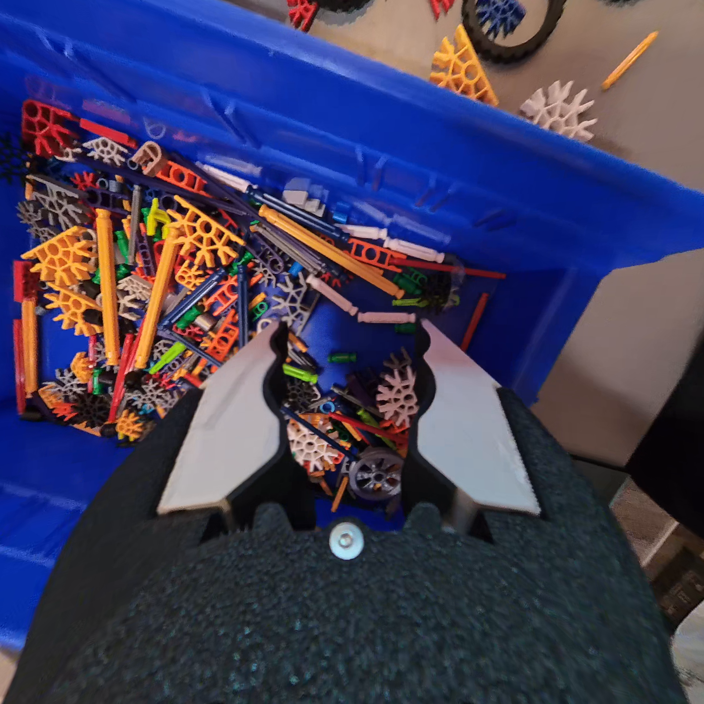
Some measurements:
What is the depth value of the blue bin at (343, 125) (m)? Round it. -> 0.08 m.
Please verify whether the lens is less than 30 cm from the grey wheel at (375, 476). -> Yes.
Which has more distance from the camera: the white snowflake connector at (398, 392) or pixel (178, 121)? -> The white snowflake connector at (398, 392).
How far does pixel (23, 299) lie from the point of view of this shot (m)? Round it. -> 0.17 m.
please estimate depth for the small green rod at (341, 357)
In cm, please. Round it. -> 18 cm.
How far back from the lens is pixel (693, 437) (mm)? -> 177 mm.
